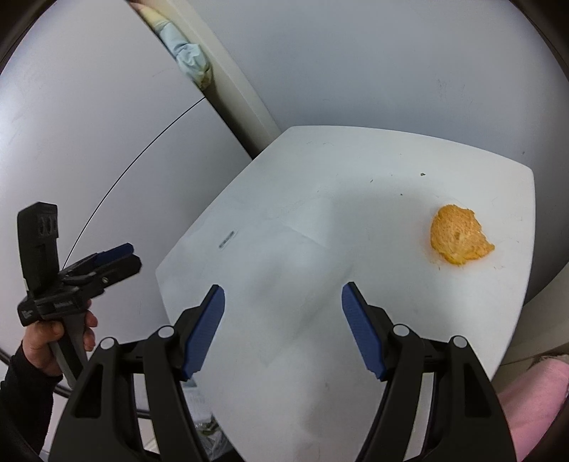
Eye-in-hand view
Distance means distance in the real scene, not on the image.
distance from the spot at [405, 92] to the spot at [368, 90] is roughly 4.6cm
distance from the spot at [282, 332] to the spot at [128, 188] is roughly 32.0cm
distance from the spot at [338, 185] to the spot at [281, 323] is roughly 16.8cm
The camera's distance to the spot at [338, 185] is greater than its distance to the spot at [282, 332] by 6.7cm.
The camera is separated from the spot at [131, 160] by 27.3cm.
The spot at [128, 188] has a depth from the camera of 28.7cm.
